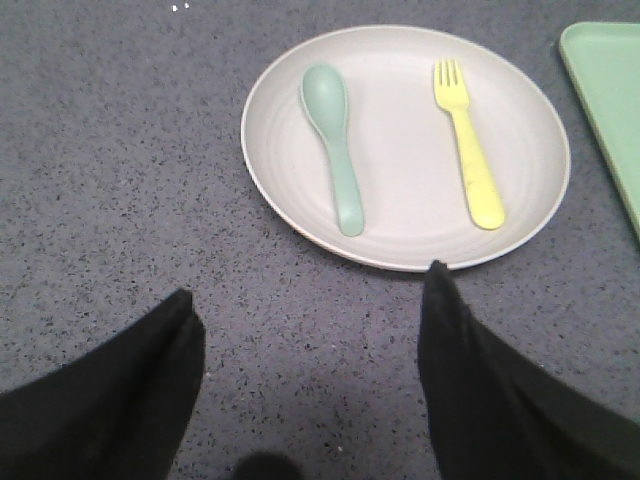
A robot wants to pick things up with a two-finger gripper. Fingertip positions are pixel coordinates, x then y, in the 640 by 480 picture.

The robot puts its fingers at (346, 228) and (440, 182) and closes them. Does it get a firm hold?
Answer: No

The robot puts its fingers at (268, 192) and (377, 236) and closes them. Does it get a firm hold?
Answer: No

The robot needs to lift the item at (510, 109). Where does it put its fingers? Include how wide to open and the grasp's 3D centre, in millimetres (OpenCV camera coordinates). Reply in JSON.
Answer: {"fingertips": [[292, 155], [375, 152]], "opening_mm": 61, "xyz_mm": [10, -47, 359]}

